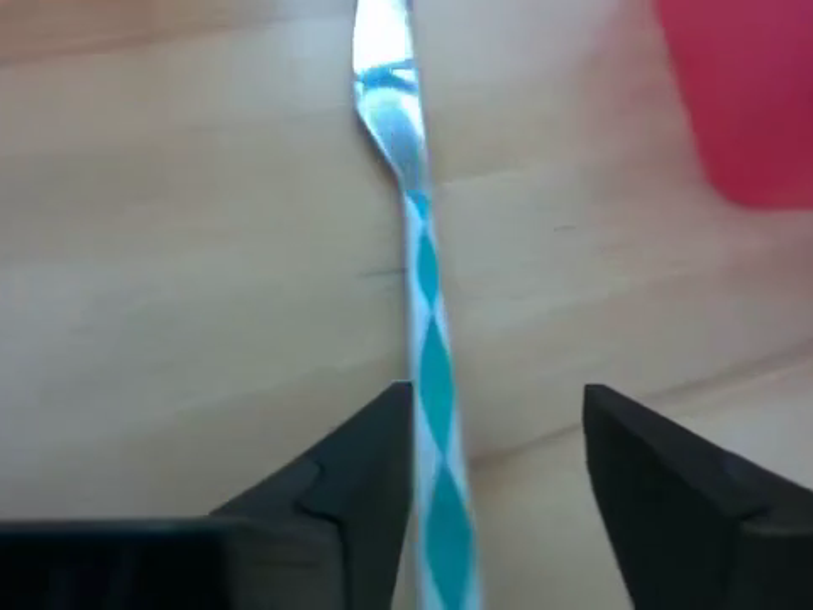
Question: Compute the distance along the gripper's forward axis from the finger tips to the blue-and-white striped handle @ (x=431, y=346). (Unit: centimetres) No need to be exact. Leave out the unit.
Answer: 3

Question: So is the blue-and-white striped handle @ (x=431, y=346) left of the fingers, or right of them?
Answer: left

